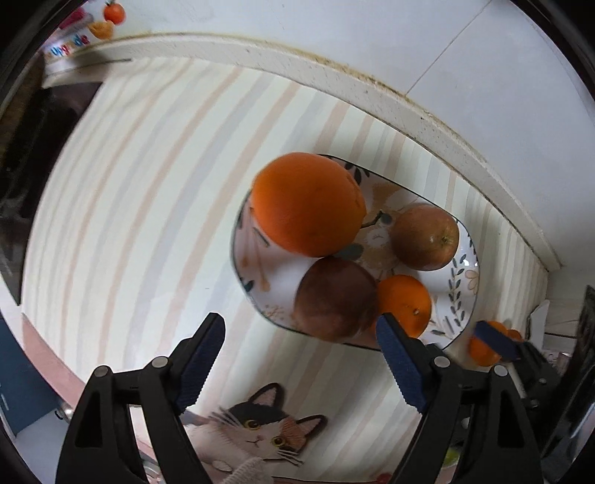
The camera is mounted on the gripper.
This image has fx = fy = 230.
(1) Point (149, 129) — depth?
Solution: Approx. 19.1 cm
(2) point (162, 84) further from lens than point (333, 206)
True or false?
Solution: True
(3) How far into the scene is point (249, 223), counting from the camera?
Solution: Approx. 17.8 cm
